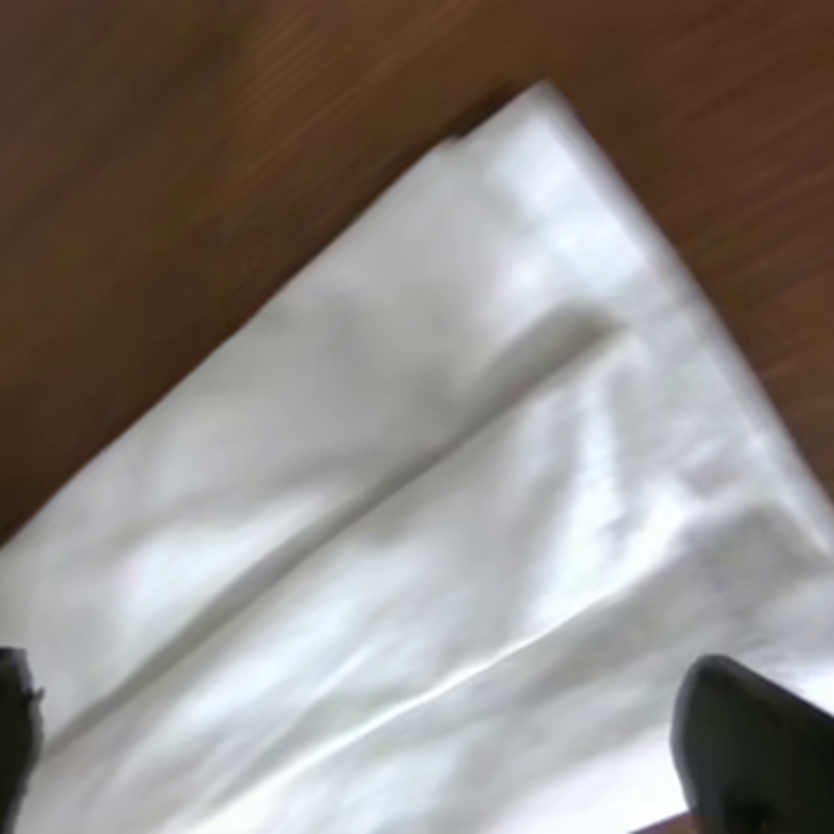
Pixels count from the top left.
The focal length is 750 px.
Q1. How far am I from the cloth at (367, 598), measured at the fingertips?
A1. 102 mm.

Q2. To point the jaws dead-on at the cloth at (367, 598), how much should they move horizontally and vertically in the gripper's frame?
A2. Right 2 mm, down 54 mm.

